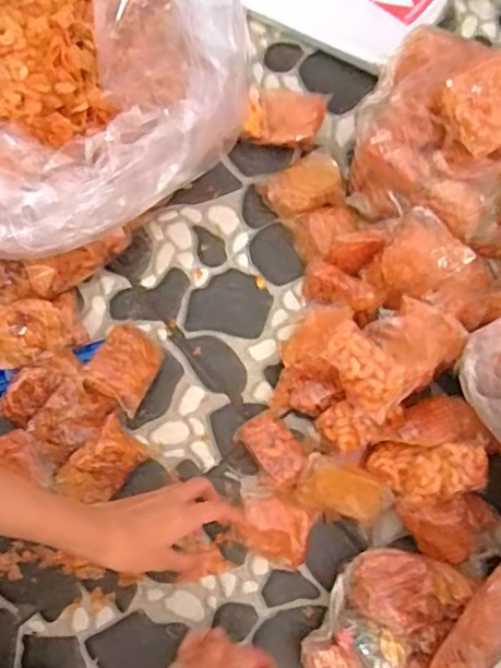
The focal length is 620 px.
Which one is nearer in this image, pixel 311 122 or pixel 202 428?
pixel 202 428

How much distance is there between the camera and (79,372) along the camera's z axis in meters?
0.525

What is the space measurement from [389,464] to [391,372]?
7.8 cm

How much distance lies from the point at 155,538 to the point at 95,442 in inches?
4.63

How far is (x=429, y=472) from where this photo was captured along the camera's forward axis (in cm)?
50.3

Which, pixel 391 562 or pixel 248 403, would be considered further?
pixel 248 403

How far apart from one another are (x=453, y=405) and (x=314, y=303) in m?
0.148

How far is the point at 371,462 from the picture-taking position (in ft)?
1.748

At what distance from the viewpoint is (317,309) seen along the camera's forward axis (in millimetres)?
578

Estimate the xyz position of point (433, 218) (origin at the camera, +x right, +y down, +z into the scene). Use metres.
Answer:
(0.148, -0.090, 0.562)

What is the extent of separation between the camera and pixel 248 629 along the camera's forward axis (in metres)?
0.512

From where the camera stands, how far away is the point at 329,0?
688 mm

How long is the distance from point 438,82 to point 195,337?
28.6 cm

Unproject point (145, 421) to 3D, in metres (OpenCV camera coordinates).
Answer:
(-0.099, 0.084, 0.560)

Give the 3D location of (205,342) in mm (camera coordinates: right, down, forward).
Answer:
(-45, 12, 591)

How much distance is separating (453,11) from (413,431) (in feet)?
1.452

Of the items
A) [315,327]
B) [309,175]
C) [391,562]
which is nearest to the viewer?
[391,562]

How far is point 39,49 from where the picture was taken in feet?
1.806

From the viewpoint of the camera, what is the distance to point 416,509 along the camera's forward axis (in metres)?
0.522

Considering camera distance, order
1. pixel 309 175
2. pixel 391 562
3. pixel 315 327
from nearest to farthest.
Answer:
pixel 391 562 → pixel 315 327 → pixel 309 175

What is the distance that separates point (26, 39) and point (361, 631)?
0.577m

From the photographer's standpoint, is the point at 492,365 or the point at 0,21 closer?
the point at 492,365

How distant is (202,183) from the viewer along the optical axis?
0.628 metres
